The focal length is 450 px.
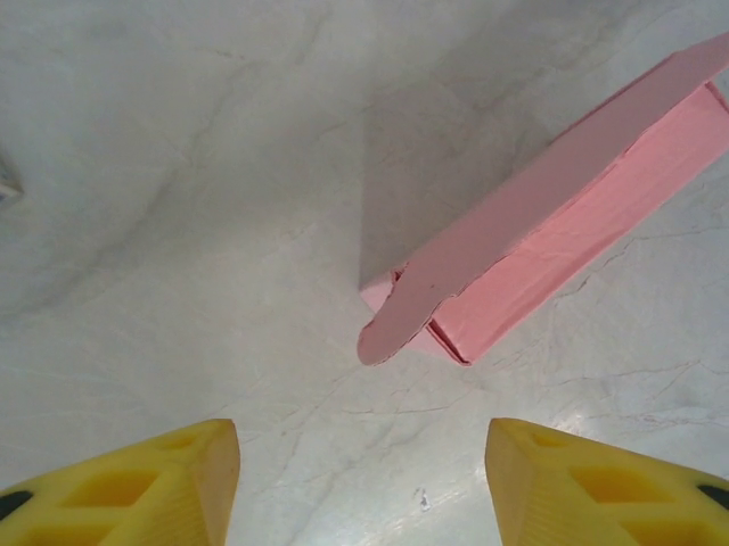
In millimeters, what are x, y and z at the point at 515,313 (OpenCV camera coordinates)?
(57, 14, 161)

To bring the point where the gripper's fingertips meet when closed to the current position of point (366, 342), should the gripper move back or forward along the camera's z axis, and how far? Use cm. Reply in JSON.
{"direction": "forward", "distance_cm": 5.2}

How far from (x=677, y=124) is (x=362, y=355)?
0.152 m

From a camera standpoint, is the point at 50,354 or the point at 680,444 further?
the point at 680,444

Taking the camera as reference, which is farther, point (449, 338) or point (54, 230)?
point (54, 230)

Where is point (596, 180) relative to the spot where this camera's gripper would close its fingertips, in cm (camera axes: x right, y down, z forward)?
(6.7, -6.2, 3.4)

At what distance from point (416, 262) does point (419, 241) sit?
10.5cm

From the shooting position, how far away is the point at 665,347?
0.900 ft

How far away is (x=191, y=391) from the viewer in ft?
0.796

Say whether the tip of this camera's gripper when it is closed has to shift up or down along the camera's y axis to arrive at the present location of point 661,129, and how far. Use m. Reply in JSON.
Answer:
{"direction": "up", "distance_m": 0.092}

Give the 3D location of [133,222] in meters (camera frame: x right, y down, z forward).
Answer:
(-0.124, -0.029, 0.246)

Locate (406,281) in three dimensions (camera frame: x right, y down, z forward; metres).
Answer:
(0.016, 0.002, 0.151)

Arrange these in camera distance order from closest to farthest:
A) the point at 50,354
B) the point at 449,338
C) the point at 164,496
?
1. the point at 164,496
2. the point at 449,338
3. the point at 50,354

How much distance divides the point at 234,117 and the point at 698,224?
29.7 centimetres

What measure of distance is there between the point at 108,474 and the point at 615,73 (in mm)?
339

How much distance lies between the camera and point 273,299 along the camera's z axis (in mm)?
251

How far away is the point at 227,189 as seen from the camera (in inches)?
9.97

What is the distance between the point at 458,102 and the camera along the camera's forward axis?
0.893ft

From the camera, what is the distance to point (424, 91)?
10.65 inches

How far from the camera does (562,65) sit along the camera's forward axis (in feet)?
0.924

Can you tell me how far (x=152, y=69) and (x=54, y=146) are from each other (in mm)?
69

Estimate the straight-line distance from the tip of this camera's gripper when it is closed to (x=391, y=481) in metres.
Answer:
0.178

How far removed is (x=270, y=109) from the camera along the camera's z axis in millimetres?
260

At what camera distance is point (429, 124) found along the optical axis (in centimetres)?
26.9

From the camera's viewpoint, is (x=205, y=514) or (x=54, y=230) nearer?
(x=205, y=514)

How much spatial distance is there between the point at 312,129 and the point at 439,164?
0.078m

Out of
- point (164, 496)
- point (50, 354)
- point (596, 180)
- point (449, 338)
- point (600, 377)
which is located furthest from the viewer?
point (600, 377)
